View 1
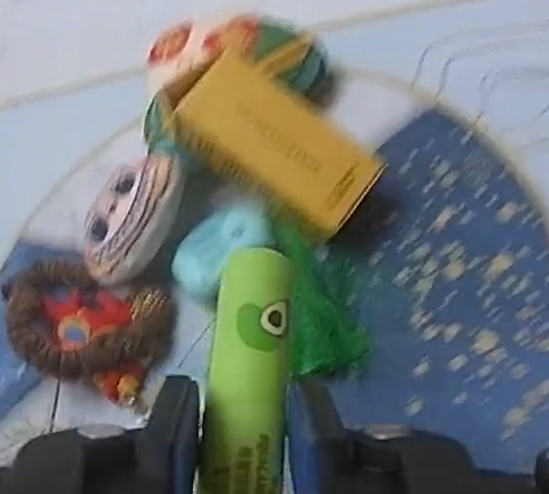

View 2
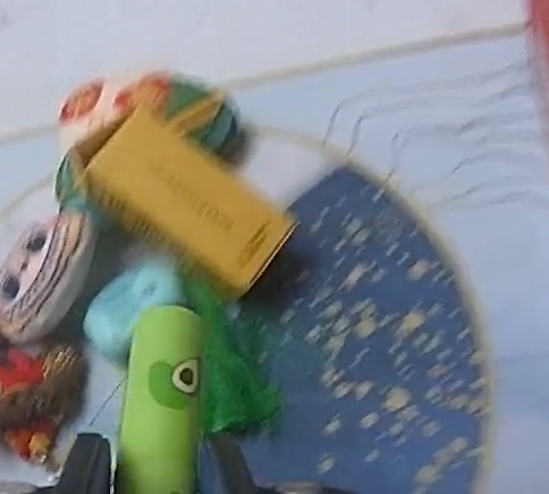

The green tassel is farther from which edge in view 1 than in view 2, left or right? left
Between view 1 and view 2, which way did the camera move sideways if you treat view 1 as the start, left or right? right
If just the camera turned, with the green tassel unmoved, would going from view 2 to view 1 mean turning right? no
